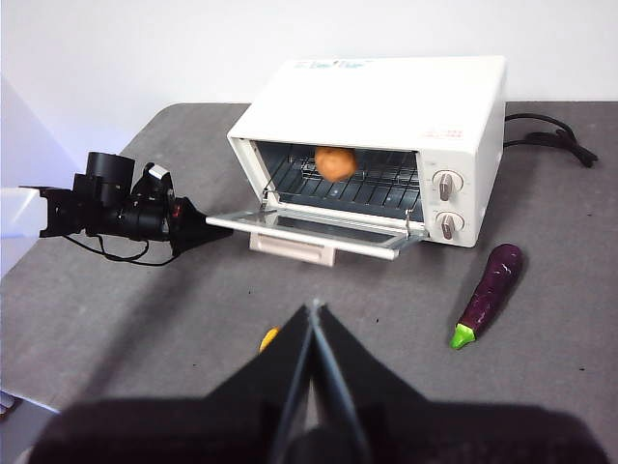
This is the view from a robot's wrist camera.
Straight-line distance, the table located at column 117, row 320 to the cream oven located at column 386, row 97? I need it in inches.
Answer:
22.0 inches
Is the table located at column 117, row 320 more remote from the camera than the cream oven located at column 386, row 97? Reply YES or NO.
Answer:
YES
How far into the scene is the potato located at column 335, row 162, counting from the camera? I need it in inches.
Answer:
24.8 inches
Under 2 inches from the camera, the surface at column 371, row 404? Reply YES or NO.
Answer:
NO
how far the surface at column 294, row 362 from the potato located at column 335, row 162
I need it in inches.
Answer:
21.7 inches
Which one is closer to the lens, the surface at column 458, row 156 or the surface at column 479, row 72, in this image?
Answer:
the surface at column 458, row 156
